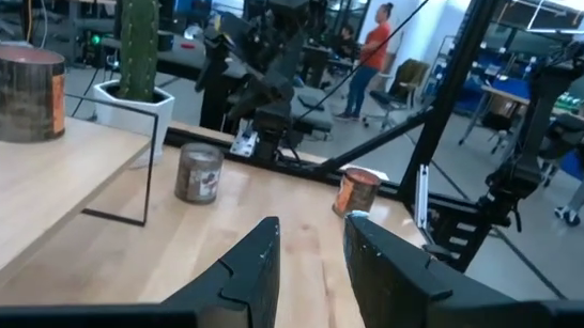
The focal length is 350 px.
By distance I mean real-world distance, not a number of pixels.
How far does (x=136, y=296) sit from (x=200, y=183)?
23.3cm

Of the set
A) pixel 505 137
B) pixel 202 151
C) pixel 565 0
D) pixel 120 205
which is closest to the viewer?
pixel 120 205

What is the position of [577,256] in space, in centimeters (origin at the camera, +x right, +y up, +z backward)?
(234.2, -76.6, -291.4)

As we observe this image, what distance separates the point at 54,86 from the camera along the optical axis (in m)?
0.36

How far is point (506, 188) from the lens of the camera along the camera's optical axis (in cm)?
85.9

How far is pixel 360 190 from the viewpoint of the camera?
684 millimetres

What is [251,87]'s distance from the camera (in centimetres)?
51.9

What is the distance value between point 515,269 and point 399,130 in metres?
2.30

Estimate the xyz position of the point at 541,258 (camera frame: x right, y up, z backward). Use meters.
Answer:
(1.929, -0.728, -2.728)

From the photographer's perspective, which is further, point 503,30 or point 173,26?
point 503,30

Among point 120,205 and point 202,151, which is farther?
point 202,151

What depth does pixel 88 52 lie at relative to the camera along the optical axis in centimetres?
353.5

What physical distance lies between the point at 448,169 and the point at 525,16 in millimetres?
2685

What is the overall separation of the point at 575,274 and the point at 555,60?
8.421 ft

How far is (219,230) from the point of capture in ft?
1.84

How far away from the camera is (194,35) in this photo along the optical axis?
1203 millimetres

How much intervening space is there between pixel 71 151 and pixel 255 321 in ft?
1.28

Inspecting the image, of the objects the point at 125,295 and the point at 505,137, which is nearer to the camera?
the point at 125,295

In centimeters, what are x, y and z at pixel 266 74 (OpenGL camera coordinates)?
(-3.7, 13.1, -50.6)

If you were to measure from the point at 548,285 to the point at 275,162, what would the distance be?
248.7 centimetres

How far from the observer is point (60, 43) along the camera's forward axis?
359.8cm

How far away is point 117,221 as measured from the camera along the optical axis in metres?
0.51

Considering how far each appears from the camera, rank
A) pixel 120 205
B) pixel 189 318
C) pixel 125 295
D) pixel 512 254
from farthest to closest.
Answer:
pixel 512 254 > pixel 120 205 > pixel 125 295 > pixel 189 318
